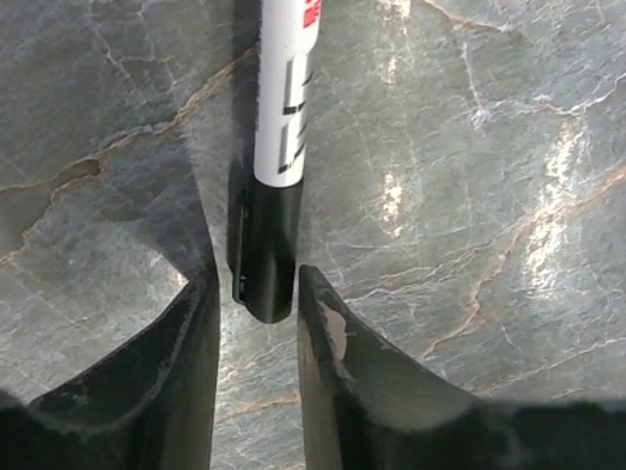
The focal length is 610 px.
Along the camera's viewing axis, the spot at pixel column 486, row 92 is 13.5 centimetres out.
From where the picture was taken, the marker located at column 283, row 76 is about 10.9 centimetres away.
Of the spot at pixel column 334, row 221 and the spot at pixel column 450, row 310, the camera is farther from the spot at pixel column 450, row 310.
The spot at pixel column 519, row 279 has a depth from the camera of 18.4 centimetres.
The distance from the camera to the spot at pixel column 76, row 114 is 11.1 centimetres.
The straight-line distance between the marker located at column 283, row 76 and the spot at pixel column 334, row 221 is 4.8 centimetres.
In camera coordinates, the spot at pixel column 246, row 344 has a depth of 17.0 centimetres.
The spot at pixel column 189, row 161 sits 12.5 centimetres from the camera.
